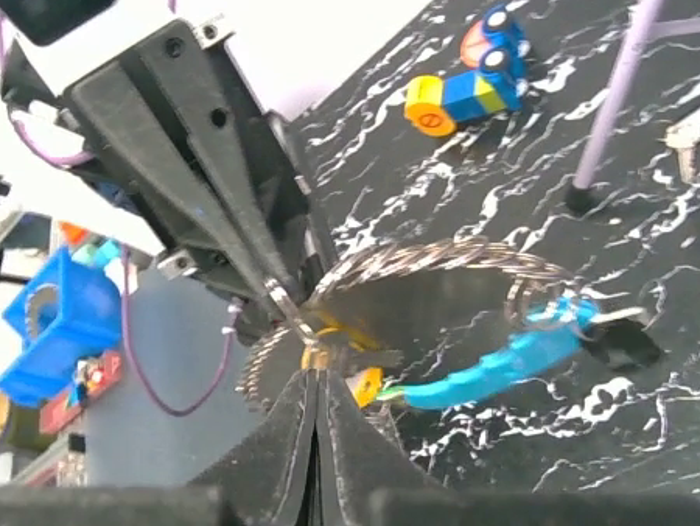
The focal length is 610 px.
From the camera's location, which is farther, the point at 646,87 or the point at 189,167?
the point at 646,87

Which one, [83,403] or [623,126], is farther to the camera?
[83,403]

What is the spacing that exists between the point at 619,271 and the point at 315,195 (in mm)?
399

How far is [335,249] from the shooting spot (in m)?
0.716

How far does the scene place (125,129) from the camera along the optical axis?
0.781ft

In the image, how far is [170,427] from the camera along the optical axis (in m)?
0.796

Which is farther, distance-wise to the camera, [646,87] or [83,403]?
[83,403]

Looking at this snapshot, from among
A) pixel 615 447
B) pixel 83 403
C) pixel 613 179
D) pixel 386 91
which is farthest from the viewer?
pixel 83 403

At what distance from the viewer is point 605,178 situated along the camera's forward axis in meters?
0.535

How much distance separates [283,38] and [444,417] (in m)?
0.549

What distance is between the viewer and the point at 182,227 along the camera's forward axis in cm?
26.6

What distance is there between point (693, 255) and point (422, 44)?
427mm

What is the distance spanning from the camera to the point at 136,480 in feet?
2.627

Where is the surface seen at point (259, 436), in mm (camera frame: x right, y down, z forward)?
(-15, 28, 97)

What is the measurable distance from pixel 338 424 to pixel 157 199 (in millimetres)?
184

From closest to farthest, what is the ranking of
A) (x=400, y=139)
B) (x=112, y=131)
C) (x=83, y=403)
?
1. (x=112, y=131)
2. (x=400, y=139)
3. (x=83, y=403)

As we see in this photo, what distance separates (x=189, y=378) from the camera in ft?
2.660

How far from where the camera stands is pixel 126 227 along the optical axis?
582 millimetres

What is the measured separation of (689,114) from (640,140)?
4.0 cm

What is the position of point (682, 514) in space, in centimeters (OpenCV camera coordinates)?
(1.8, 1.4, 3.3)

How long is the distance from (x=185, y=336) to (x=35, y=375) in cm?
31.3

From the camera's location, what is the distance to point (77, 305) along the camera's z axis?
3.031 ft

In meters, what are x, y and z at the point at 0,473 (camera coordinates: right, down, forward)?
(-1.301, 0.783, 2.158)
